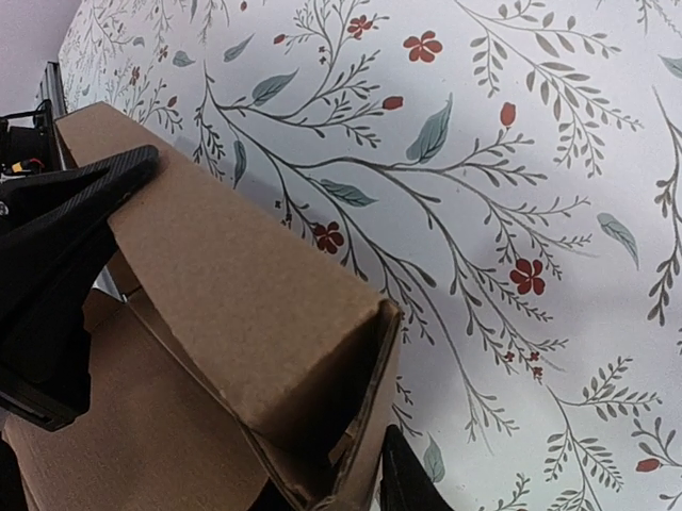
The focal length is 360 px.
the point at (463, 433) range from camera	138 millimetres
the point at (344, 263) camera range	163 millimetres
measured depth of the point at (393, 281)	151 millimetres
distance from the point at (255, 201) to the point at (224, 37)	116 millimetres
